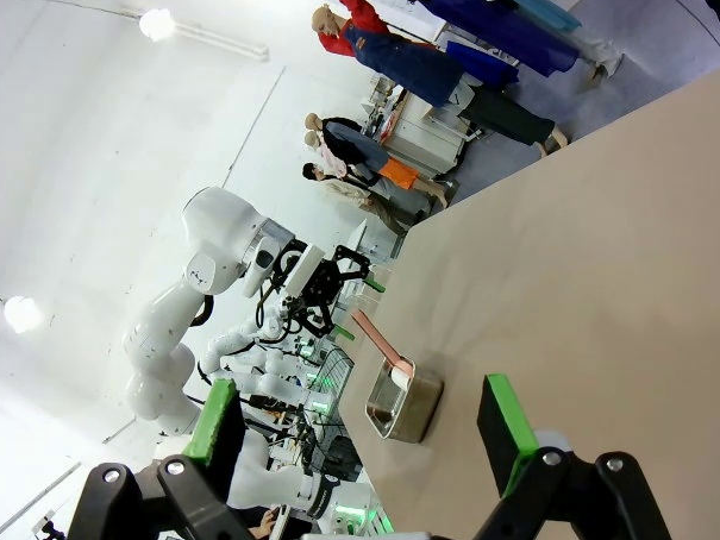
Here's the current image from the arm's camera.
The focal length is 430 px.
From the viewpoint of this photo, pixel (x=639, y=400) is 0.27 m away.
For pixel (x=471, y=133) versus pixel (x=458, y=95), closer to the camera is pixel (x=458, y=95).
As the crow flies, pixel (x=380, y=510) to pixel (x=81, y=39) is 5.37 m.
